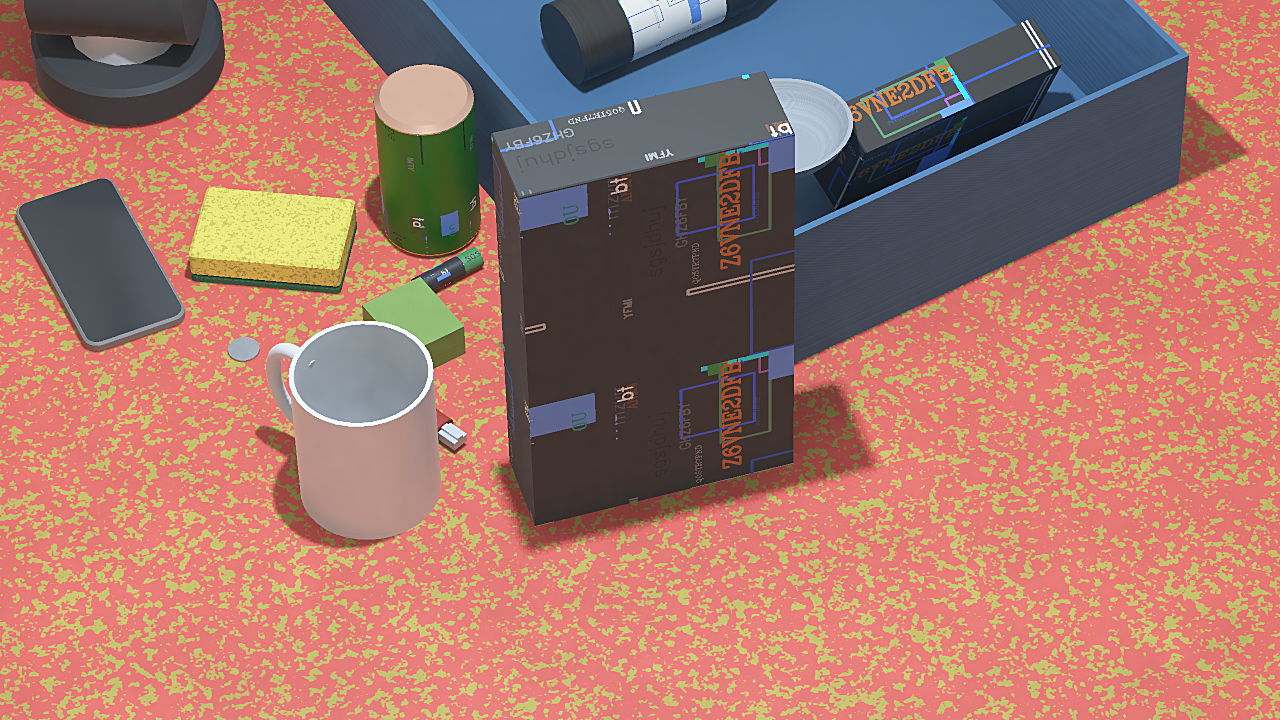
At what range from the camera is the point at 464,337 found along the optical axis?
3333mm

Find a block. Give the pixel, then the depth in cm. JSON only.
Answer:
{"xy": [420, 319], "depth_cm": 333.0}

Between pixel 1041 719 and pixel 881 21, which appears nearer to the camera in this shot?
pixel 1041 719

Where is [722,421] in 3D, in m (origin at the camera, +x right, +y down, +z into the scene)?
(0.052, 0.039, 3.221)

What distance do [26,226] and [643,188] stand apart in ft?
1.833

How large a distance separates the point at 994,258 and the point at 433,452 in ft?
1.378

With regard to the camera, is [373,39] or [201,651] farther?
[373,39]

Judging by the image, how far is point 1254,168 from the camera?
3.448m

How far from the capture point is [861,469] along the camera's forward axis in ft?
10.719

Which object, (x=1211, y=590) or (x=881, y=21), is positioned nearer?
(x=1211, y=590)

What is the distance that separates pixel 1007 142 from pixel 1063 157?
0.198ft

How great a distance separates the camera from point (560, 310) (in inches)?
122.12

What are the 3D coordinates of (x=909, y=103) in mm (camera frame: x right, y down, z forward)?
(179, -170, 3362)

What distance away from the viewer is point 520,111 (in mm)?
3327

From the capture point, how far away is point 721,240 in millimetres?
3101

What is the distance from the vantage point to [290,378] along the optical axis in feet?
10.448

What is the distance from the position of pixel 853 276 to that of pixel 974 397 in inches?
4.40

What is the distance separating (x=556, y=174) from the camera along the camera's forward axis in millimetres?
3033

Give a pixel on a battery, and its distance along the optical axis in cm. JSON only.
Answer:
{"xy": [452, 269], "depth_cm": 337.9}
